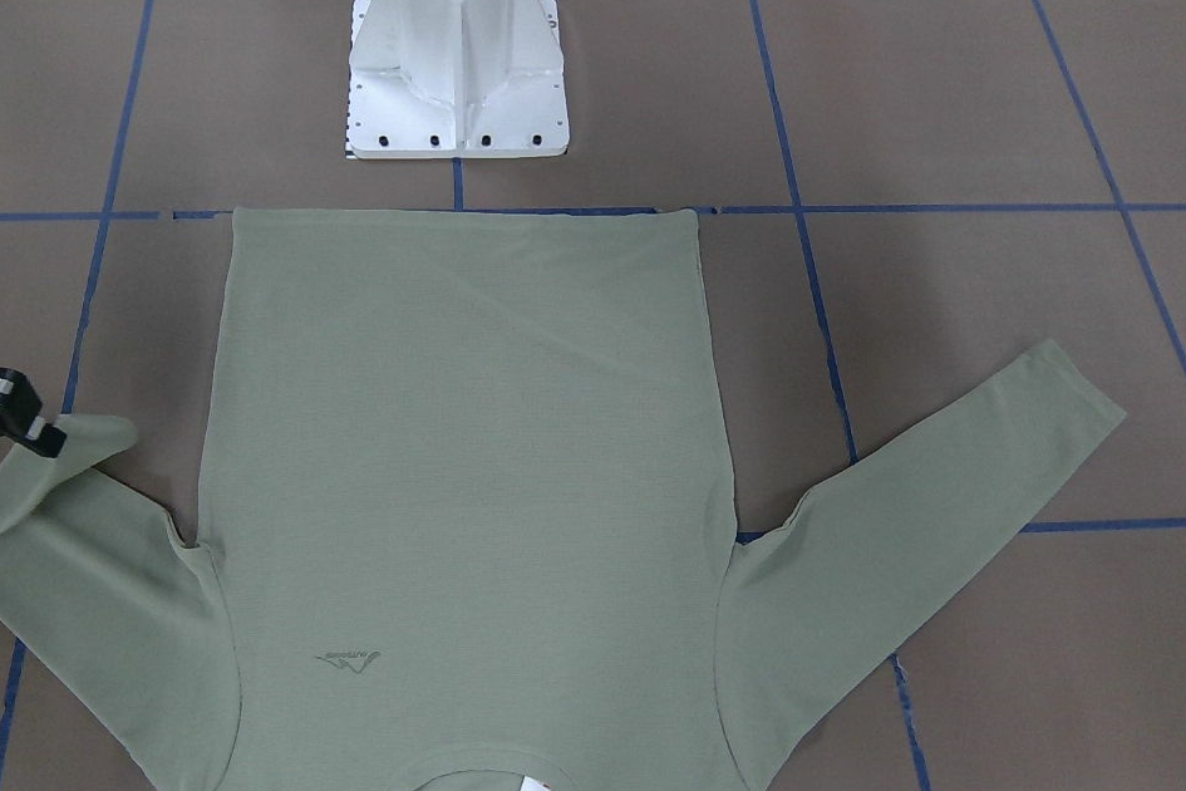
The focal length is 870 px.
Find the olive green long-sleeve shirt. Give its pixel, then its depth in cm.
(477, 585), 81.0 cm
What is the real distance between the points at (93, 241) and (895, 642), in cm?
93.4
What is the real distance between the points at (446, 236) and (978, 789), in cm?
75.6
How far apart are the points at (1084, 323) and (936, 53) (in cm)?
41.9
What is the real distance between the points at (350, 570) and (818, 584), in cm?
44.7
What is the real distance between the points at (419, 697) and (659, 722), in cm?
21.5
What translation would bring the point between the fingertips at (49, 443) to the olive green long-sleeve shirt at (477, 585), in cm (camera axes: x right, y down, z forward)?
33.4, 13.4, 12.1
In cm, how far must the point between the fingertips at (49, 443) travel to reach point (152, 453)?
16.9
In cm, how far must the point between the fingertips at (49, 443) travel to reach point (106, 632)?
19.6
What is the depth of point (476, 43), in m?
0.949
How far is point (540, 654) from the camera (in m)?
0.790
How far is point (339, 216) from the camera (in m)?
0.979
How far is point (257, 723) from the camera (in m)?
0.754
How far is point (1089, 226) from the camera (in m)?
1.029
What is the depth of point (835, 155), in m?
1.064
